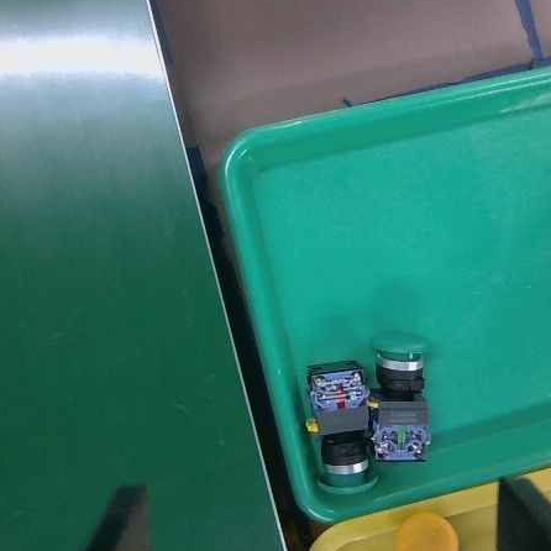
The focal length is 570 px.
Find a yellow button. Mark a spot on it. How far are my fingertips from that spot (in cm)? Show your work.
Where the fingertips would meet: pixel (319, 494), depth: about 16.0 cm
Yellow button: pixel (426, 540), depth: about 34.6 cm
Ahead = object depth - fingertip depth = 34.6 - 16.0 = 18.6 cm
Right of the fingertips: about 7.9 cm
Down from the fingertips: about 9.5 cm
Distance = sqrt(ahead^2 + right^2 + down^2) = sqrt(18.6^2 + 7.9^2 + 9.5^2) = 22.3 cm
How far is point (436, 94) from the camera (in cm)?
35.1
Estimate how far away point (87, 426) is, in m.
0.30
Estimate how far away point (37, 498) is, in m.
0.30
